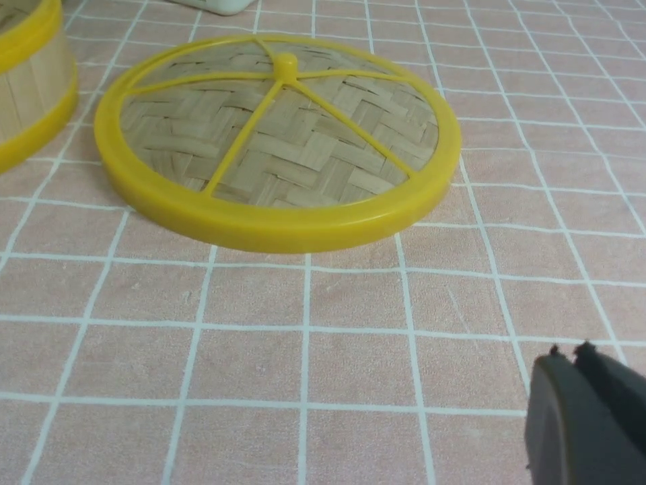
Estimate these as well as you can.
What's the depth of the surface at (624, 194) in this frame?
0.371 metres

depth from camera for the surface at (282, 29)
0.519 metres

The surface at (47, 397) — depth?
0.243 metres

